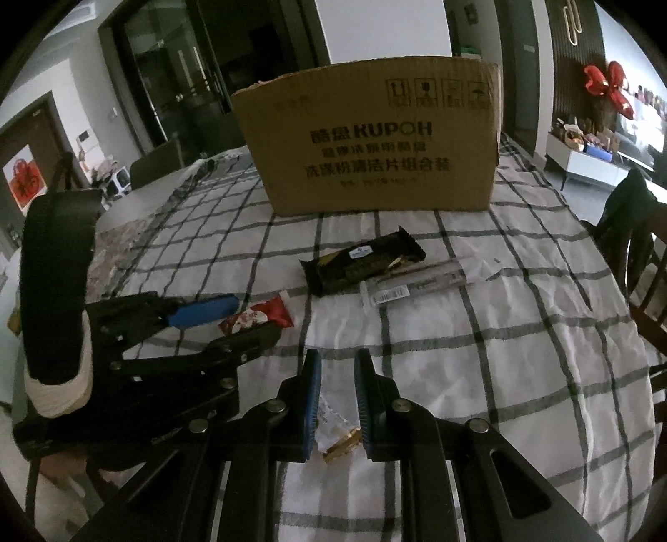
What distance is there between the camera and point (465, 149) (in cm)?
17.4

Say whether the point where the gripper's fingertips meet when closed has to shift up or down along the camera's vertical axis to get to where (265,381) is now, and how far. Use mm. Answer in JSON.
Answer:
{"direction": "down", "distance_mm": 25}

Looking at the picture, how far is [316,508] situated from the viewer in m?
0.10

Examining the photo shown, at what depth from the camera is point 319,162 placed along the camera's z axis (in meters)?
0.21

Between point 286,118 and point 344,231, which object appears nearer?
point 286,118

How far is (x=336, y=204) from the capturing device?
0.829 ft

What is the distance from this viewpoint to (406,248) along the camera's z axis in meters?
0.20

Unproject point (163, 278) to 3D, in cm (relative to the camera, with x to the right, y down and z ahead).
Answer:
(-21.2, -1.0, 26.0)

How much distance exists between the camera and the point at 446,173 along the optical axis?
19.8cm

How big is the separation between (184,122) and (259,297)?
1895 mm

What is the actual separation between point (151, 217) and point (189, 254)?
281 mm

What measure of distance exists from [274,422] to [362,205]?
219 millimetres

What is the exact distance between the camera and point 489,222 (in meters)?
0.21

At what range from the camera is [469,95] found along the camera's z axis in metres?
0.14

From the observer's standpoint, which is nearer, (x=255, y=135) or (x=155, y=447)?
(x=155, y=447)

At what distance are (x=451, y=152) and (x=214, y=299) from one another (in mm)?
221

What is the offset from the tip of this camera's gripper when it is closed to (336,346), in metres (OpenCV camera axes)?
(-0.002, 0.002, 0.035)

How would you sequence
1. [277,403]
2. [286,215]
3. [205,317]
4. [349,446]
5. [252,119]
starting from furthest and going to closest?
1. [286,215]
2. [252,119]
3. [205,317]
4. [349,446]
5. [277,403]

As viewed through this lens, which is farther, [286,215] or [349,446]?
[286,215]

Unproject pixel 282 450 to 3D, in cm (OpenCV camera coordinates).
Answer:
(-1.7, 5.0, 6.6)

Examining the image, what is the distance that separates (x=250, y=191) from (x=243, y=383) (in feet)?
0.98

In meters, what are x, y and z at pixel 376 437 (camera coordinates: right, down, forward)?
(0.011, 0.044, 0.065)

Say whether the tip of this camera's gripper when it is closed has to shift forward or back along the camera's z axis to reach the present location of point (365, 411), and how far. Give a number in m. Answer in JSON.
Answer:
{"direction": "back", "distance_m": 0.050}

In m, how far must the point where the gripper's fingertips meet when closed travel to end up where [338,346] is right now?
0.03

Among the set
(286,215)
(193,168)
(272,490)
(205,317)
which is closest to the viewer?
(272,490)

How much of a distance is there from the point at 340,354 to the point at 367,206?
15.4 cm

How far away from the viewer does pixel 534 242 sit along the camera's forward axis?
184 millimetres
